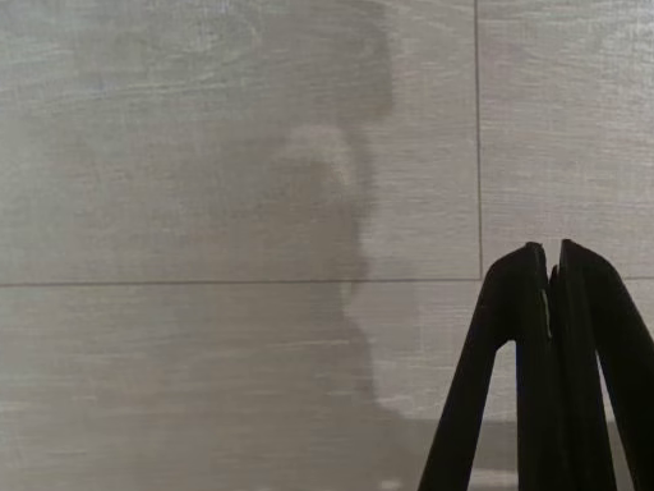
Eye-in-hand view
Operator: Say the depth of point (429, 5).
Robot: About 0.43 m.
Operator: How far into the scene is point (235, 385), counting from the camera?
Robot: About 0.53 m.
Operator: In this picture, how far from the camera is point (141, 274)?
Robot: About 0.51 m.
